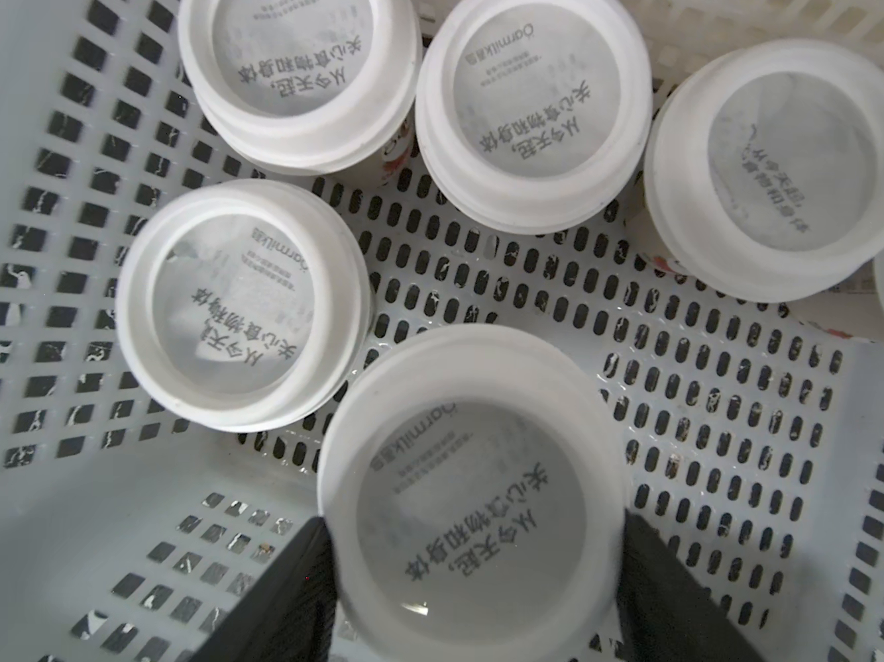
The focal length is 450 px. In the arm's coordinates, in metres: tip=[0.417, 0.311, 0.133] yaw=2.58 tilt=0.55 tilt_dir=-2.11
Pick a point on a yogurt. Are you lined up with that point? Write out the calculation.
Yogurt: at (472, 486)
Where the gripper would land: (478, 538)
Gap right in the picture ≈ -0.001 m
Gap up in the picture ≈ 0.013 m
Picture right, in the arm's axes = (cos(yaw), sin(yaw)) = (cos(2.58), sin(2.58)) = (-0.846, 0.533)
Picture up, in the arm's axes = (-sin(yaw), cos(yaw)) = (-0.533, -0.846)
Move = gap right * picture right + gap up * picture up = -0.001 * (-0.846, 0.533) + 0.013 * (-0.533, -0.846) = (-0.006, -0.012) m
Target = tip + move = (0.417, 0.311) + (-0.006, -0.012) = (0.411, 0.299) m
Distance to move = sqrt((-0.006)^2 + (-0.012)^2) = 0.013 m
Lined up (within 0.02 m)? 0.013 < 0.02, so yes
